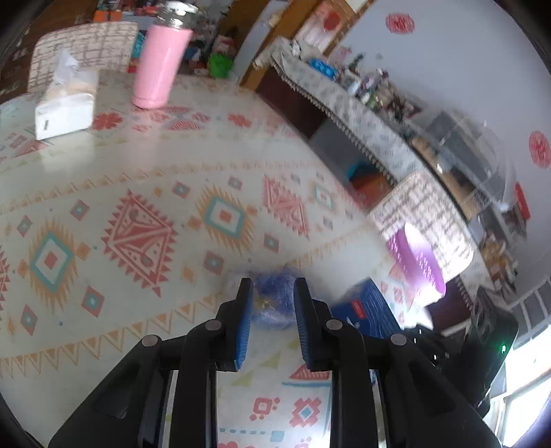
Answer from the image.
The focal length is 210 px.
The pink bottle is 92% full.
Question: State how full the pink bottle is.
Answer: 92%

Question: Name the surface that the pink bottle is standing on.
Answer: the patterned table

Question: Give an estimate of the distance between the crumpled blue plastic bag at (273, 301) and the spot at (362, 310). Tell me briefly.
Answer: 8.3 cm

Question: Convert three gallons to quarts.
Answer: 12 quarts

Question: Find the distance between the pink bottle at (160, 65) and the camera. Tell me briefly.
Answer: 20.7 cm from the camera.

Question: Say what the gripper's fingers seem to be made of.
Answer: They seem to be made of black plastic.

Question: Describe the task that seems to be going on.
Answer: picking up a small item

